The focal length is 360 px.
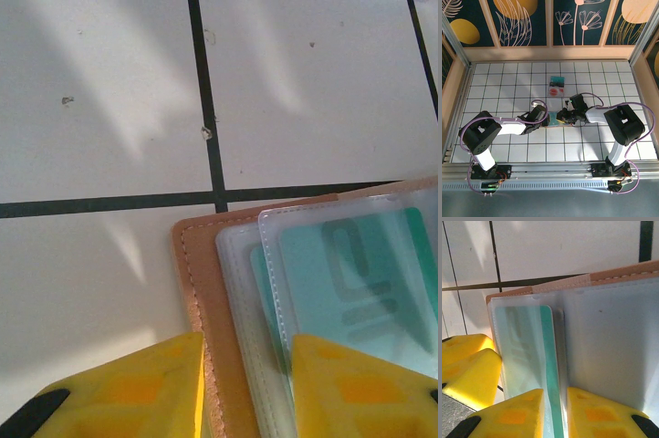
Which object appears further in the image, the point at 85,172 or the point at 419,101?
the point at 419,101

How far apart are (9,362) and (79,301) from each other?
21mm

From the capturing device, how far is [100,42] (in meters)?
0.112

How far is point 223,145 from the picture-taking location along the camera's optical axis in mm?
116

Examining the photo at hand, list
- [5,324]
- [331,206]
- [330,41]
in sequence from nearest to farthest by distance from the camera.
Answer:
[5,324], [331,206], [330,41]

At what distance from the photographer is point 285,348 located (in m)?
0.100

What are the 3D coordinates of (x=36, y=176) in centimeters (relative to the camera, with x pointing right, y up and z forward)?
(-4.9, 1.1, 10.0)

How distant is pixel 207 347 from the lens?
10.0 cm

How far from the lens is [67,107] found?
106 mm

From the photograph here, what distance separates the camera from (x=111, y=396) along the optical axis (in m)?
0.071

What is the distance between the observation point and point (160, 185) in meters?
0.108

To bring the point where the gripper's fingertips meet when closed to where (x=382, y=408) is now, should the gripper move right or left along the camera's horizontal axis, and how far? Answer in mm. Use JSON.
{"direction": "right", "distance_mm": 20}

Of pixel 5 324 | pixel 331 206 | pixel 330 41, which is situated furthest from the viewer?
pixel 330 41

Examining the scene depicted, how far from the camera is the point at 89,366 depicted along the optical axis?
9.4 cm

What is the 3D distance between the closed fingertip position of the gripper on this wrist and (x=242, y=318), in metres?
0.011

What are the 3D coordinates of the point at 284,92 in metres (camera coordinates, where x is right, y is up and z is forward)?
(0.023, 0.045, 0.126)

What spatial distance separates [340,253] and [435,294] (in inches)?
1.57

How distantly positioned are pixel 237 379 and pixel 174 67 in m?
0.097

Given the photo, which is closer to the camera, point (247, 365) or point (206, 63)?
point (247, 365)

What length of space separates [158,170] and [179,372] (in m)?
0.059

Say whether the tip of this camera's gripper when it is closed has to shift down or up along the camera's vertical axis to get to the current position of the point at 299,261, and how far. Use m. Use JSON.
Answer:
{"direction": "up", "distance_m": 0.022}

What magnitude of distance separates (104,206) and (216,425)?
67mm

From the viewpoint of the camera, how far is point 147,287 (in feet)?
0.332

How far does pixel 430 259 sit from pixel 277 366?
0.217 feet

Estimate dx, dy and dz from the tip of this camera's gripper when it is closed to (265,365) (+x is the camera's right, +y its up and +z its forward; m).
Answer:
(0.006, -0.006, 0.007)

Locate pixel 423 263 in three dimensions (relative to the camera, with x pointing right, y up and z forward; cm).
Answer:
(7.0, -1.5, 11.8)

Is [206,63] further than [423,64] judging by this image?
No
